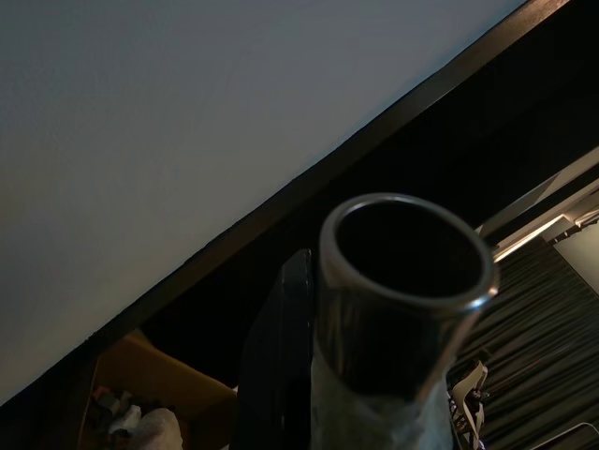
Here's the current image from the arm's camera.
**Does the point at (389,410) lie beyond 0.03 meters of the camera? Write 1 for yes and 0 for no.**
1

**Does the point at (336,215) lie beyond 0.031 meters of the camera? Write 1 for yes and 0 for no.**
1

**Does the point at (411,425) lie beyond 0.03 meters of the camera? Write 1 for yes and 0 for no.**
1

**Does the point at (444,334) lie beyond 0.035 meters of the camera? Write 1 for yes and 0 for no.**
1

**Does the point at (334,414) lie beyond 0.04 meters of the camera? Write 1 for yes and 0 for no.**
1

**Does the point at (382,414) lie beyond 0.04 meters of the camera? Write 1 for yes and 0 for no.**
1

